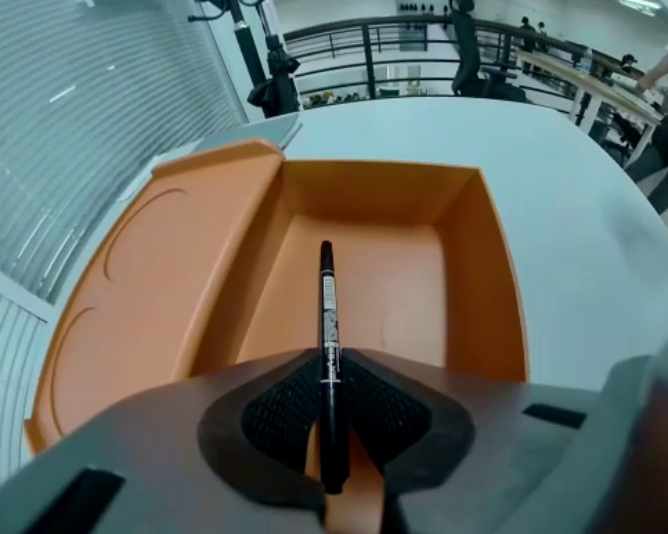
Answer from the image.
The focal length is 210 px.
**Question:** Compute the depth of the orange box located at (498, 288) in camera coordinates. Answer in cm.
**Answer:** 8.2 centimetres

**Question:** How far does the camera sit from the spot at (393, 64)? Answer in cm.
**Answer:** 157.2 centimetres

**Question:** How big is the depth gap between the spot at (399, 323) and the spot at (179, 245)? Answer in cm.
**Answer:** 2.5 centimetres

